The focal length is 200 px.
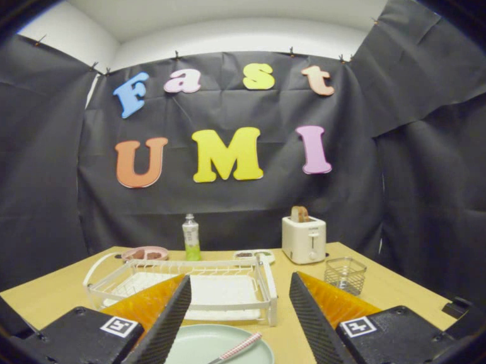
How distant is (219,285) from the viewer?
47.5 centimetres

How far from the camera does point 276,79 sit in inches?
42.10

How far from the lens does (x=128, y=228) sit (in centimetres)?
92.7

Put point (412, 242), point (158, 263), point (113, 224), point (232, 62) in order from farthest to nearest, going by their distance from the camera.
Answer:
point (232, 62) → point (113, 224) → point (412, 242) → point (158, 263)

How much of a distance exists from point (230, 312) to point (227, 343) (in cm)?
9.9

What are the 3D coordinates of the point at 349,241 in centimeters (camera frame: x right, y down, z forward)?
(58.0, 36.2, 95.5)

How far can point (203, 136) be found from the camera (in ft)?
3.33

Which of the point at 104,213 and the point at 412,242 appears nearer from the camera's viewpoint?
the point at 412,242

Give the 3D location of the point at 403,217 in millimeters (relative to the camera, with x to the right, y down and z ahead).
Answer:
(796, 182, 757)

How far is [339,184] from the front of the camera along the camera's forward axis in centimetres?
100.5

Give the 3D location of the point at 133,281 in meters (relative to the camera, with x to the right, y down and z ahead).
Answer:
(-0.319, 0.320, 0.454)

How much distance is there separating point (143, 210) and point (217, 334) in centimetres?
85.2

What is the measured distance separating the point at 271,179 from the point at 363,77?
1.00 metres

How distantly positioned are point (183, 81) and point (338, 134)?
0.97 m

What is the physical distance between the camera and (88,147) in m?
0.94

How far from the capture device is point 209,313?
12.56 inches

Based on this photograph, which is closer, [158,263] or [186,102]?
[158,263]

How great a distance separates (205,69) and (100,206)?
3.659 ft

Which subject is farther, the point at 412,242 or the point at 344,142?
the point at 344,142

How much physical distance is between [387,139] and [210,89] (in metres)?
1.04

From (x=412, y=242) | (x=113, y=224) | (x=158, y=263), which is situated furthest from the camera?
(x=113, y=224)

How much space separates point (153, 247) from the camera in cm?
80.2

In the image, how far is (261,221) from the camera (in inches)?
38.20
